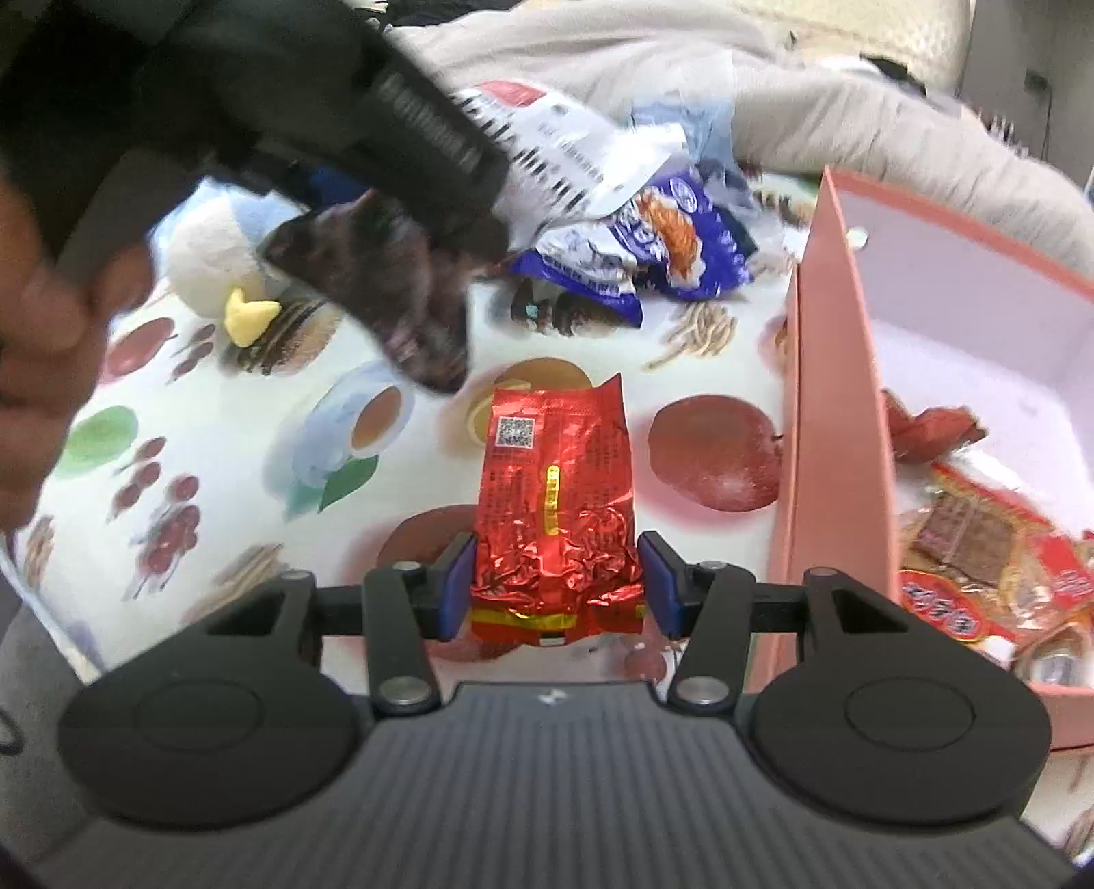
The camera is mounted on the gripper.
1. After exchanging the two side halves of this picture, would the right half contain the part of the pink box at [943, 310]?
no
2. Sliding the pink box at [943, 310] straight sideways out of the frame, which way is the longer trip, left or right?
left
